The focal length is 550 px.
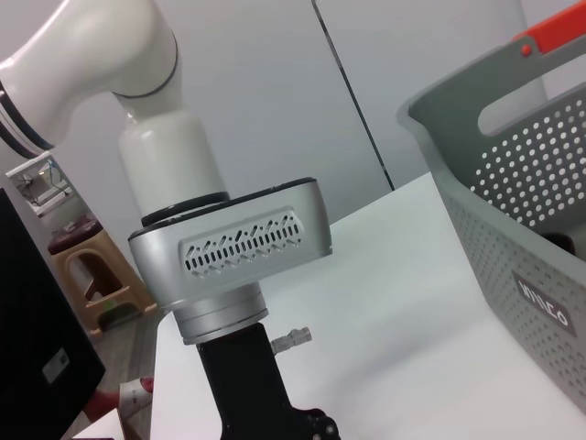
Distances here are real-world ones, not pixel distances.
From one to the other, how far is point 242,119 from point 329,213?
187 mm

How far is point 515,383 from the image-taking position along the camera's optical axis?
1.351ft

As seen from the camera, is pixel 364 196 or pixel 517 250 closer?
pixel 517 250

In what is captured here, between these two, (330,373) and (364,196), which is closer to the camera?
(330,373)

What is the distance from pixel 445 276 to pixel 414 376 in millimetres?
128

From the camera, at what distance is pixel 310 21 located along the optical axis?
70.9cm

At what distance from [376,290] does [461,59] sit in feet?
1.192

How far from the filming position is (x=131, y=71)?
34.2 centimetres

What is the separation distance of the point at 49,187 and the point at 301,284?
13.618 feet

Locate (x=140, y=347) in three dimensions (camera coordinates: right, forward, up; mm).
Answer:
(-641, 2260, -504)

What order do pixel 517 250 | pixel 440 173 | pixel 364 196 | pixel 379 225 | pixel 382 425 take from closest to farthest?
pixel 517 250
pixel 440 173
pixel 382 425
pixel 379 225
pixel 364 196

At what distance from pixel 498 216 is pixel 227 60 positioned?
486 millimetres

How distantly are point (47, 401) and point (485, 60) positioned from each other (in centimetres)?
75.0

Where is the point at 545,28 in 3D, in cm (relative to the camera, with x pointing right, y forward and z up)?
(20.2, 45.8, 15.9)

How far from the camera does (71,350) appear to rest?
34.61 inches

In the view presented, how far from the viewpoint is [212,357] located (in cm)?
35.7

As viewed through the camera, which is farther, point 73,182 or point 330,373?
point 73,182

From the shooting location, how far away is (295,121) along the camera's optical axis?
75.8 cm

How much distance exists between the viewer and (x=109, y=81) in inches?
13.56

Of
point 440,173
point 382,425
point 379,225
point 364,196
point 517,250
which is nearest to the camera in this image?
point 517,250

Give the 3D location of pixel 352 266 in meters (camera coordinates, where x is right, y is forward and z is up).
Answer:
(0.062, 0.650, -0.050)

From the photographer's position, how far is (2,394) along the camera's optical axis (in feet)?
2.474

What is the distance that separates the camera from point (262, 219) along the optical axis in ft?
1.099
